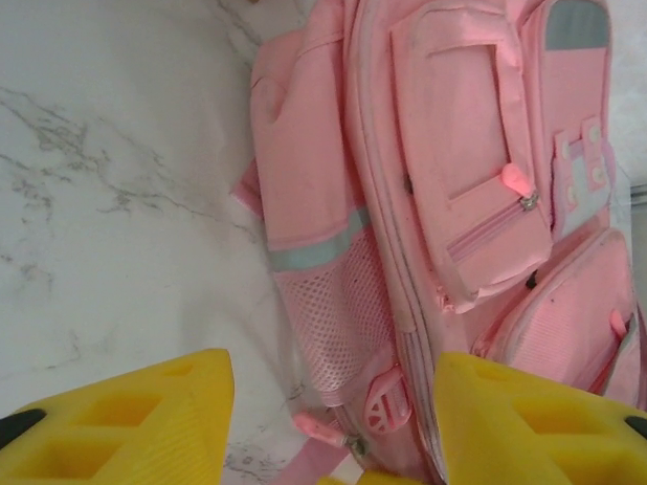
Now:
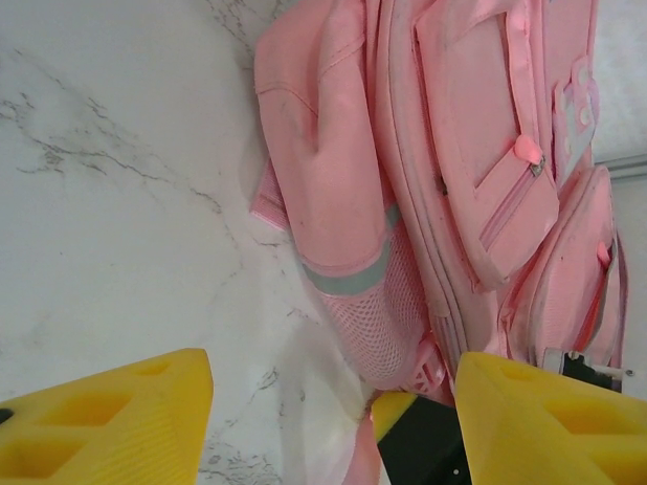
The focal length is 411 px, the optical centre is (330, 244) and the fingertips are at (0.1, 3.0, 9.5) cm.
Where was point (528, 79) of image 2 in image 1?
[520, 114]
